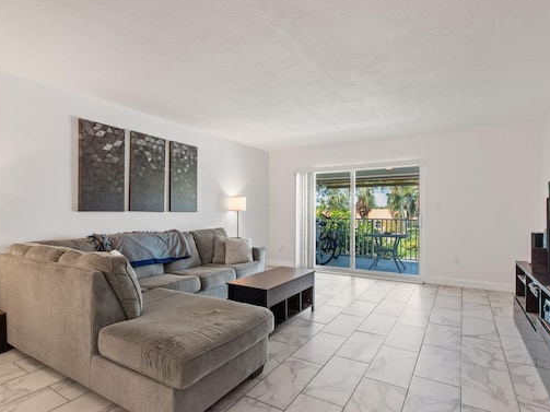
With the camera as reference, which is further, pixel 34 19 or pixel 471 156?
pixel 471 156

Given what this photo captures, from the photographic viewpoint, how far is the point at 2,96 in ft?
9.42

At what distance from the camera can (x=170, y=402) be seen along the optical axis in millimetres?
1572

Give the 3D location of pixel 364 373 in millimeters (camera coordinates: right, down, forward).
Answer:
(660, 1229, 2273)

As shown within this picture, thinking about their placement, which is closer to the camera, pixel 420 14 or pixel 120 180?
pixel 420 14

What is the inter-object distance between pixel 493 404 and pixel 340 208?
170 inches

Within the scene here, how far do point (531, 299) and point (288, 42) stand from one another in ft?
10.2

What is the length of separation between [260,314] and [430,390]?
123cm

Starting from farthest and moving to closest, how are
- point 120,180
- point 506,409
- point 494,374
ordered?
1. point 120,180
2. point 494,374
3. point 506,409

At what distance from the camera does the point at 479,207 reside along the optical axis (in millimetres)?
4603

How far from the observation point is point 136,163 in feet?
13.0

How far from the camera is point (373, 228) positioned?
572cm

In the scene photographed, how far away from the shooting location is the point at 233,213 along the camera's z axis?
18.5ft

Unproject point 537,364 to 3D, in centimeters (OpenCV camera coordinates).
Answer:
(202, 122, 235)

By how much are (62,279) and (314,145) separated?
4757 mm

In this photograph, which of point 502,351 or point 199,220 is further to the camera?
point 199,220

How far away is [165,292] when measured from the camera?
9.02 ft

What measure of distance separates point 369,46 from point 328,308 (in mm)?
2823

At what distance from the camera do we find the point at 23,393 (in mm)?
2050

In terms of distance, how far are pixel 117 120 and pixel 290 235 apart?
12.3 feet

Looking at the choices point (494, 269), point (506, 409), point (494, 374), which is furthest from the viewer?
point (494, 269)

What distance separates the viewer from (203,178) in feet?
16.5

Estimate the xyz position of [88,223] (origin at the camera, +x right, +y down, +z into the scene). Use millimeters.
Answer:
(-2072, 195, 3508)
